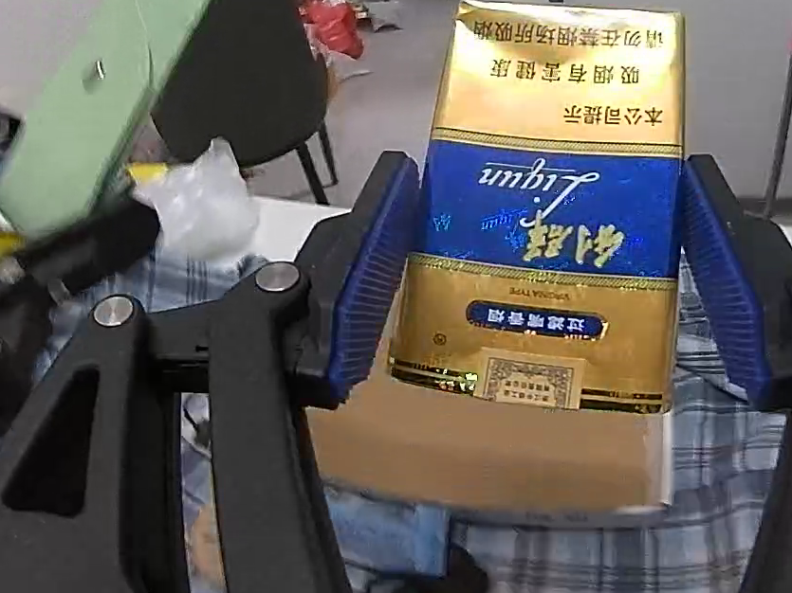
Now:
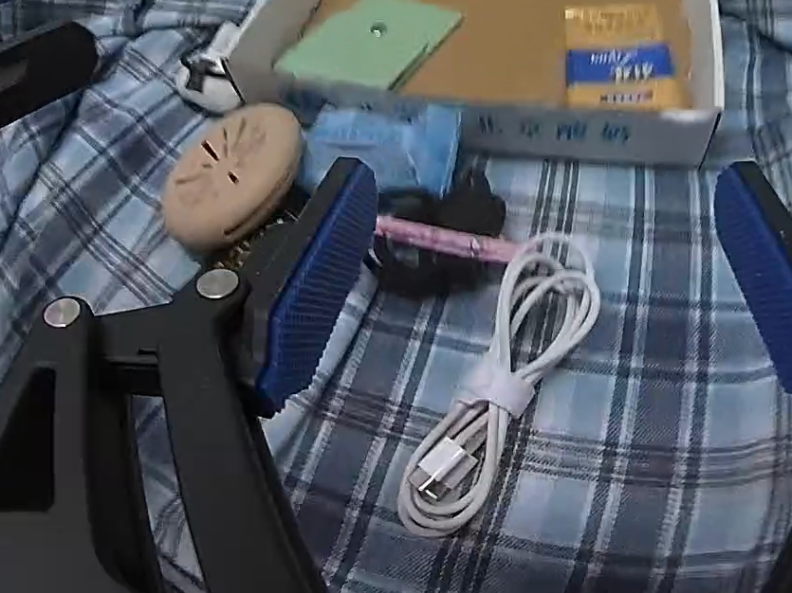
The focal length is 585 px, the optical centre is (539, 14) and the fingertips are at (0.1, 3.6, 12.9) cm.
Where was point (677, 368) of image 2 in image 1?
out of view
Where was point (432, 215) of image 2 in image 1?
out of view
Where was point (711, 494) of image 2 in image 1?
out of view
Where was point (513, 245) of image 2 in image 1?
out of view
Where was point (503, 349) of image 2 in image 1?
out of view
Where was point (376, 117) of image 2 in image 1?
[374, 511]
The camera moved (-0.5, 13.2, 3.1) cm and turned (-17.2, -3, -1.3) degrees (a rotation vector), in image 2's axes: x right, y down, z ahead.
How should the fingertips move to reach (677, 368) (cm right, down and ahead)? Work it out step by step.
Match in image 1: out of view, so can't triangulate
Depth ≈ 18.2 cm
Right of the camera ≈ 5.1 cm
Down from the camera ≈ 13.0 cm
Offset = (right, down, depth) − fingertips = (5.1, 13.0, 18.2) − (0.1, 3.6, 12.9) = (5.0, 9.4, 5.3) cm
Between the fingers? no
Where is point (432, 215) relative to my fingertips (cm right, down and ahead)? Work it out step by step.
Match in image 1: out of view, so can't triangulate
Depth ≈ 21.0 cm
Right of the camera ≈ -4.1 cm
Down from the camera ≈ 7.6 cm
Offset = (right, down, depth) − fingertips = (-4.1, 7.6, 21.0) − (0.1, 3.6, 12.9) = (-4.2, 4.0, 8.1) cm
Between the fingers? no
